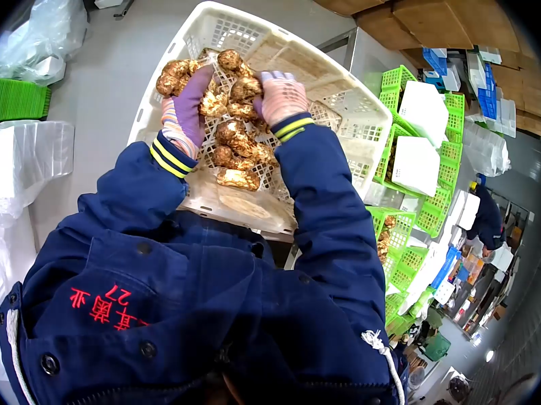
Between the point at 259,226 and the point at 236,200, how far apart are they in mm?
84

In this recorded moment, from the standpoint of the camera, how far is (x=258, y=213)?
15.75 inches

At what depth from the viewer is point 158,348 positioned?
0.305 ft

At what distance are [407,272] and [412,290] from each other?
924 mm

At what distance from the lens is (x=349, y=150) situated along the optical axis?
0.51m

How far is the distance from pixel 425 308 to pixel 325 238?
2073mm

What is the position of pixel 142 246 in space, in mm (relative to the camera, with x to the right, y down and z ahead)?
(-119, 40, 165)

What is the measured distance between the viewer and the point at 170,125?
9.05 inches

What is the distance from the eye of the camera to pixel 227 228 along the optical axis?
0.42 metres

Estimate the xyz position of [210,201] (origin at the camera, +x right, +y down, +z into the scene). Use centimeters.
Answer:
(-9.9, -0.2, 33.6)

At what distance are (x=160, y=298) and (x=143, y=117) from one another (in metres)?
0.26

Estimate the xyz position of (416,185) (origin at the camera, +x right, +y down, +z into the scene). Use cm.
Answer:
(54.9, -7.4, 63.8)

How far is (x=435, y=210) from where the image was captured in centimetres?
65.2

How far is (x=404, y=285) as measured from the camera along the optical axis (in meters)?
0.75

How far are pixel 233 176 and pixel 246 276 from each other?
0.30 m

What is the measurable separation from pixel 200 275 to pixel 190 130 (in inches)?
6.86

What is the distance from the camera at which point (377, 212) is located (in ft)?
1.77

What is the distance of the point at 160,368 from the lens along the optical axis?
0.272 ft
